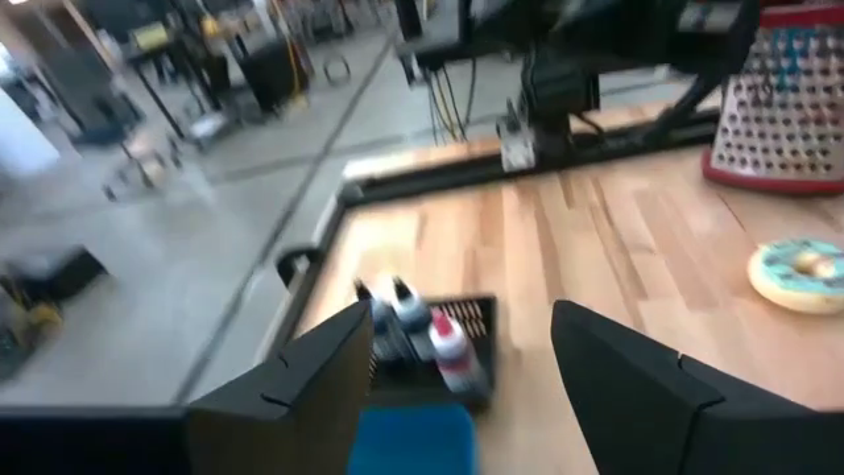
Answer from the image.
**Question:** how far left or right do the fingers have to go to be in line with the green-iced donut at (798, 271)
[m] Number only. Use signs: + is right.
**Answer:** 0.332

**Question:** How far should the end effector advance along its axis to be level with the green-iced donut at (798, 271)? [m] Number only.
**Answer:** 0.261

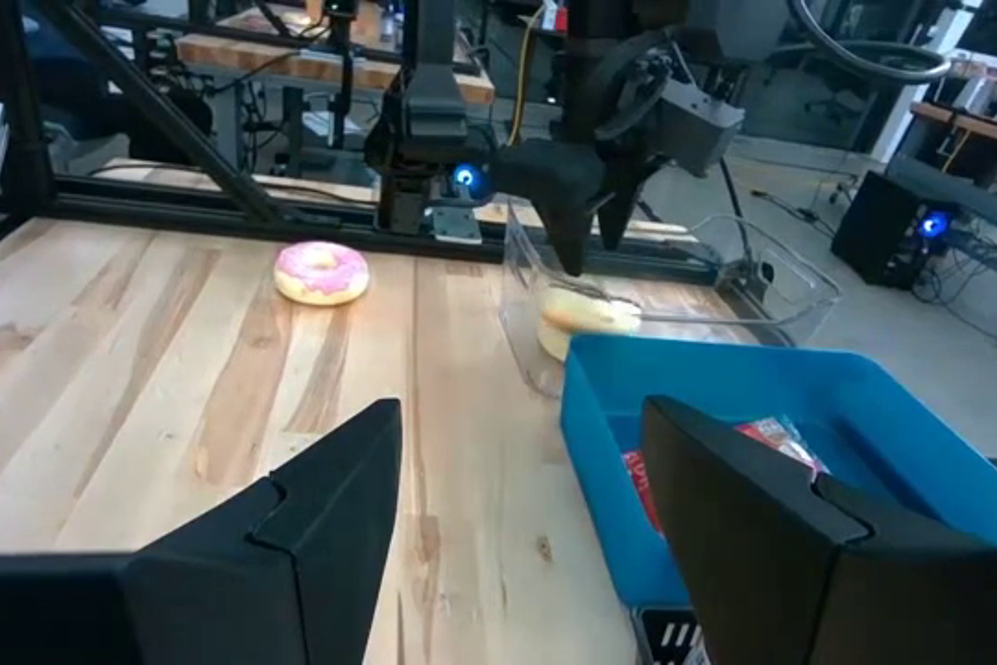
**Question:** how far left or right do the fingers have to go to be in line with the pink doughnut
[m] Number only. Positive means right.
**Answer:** -0.149

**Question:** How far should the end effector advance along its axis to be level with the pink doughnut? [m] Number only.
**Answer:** 0.414

